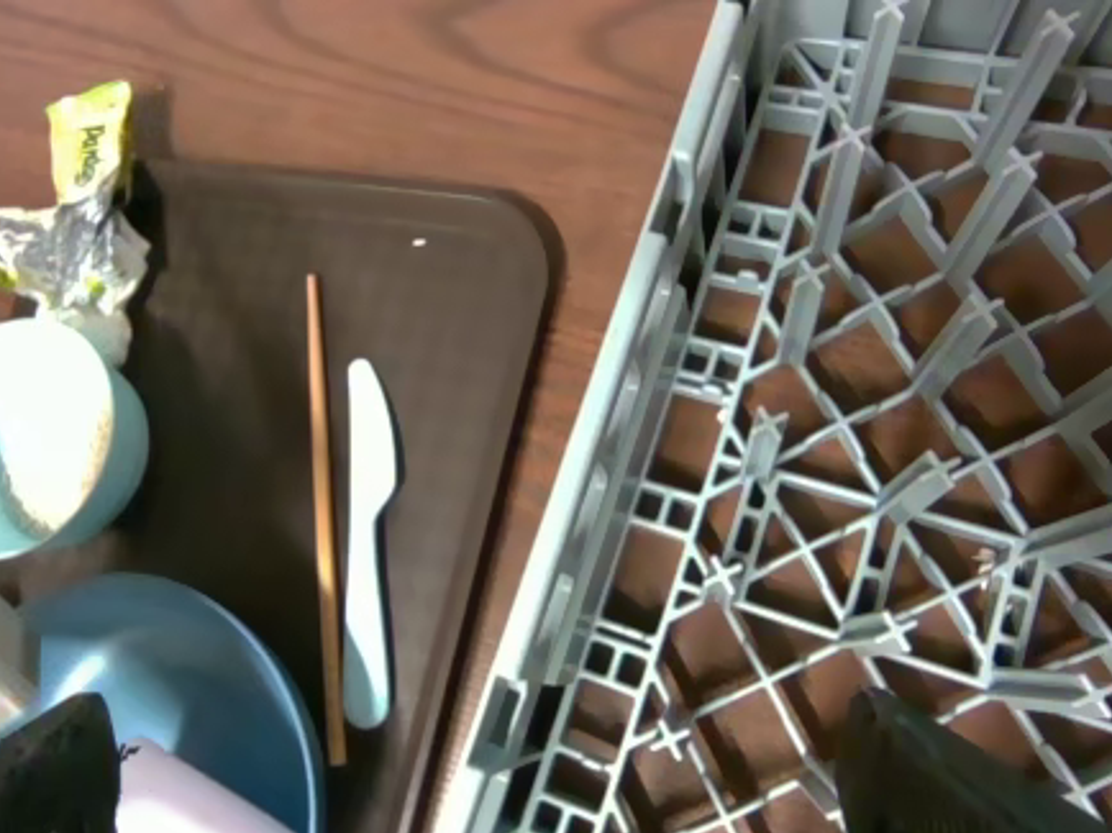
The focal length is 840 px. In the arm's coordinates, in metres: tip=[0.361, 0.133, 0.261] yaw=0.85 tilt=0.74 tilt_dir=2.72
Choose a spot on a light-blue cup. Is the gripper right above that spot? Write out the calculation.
Light-blue cup: at (32, 439)
Where the gripper would land: (653, 710)
Gap right in the picture ≈ -0.324 m
Gap up in the picture ≈ 0.136 m
Picture right, in the arm's axes = (cos(yaw), sin(yaw)) = (cos(0.85), sin(0.85)) = (0.660, 0.751)
Picture up, in the arm's axes = (-sin(yaw), cos(yaw)) = (-0.751, 0.660)
Move = gap right · picture right + gap up · picture up = -0.324 · (0.660, 0.751) + 0.136 · (-0.751, 0.660) = (-0.316, -0.154) m
Goal = tip + move = (0.361, 0.133) + (-0.316, -0.154) = (0.045, -0.021) m
Length of the move = √((-0.316)² + (-0.154)²) = 0.352 m
Lined up (within 0.02 m)? 0.352 ≥ 0.02, so no
